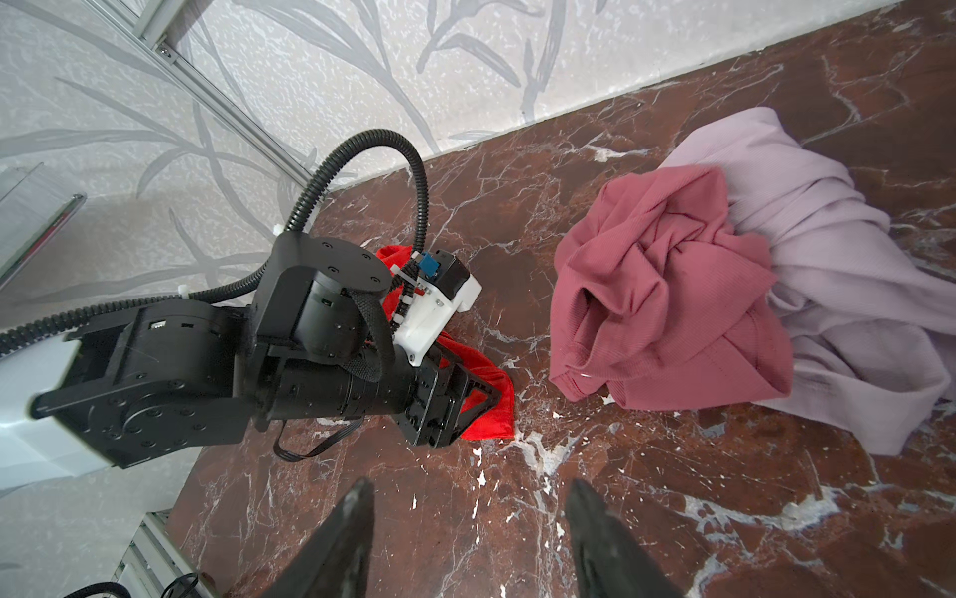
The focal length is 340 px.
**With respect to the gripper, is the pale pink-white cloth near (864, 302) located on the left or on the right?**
Right

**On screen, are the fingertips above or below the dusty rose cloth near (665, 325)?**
Below

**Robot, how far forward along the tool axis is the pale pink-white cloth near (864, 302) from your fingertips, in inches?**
Around 4.9 in

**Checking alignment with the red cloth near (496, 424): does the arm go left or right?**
Right

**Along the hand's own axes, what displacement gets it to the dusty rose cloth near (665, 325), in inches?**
5.8 in to the right, 1.4 in down and 5.8 in forward

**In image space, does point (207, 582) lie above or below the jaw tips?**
Below

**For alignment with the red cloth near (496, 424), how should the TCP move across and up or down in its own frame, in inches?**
1.3 in to the right and 6.4 in down

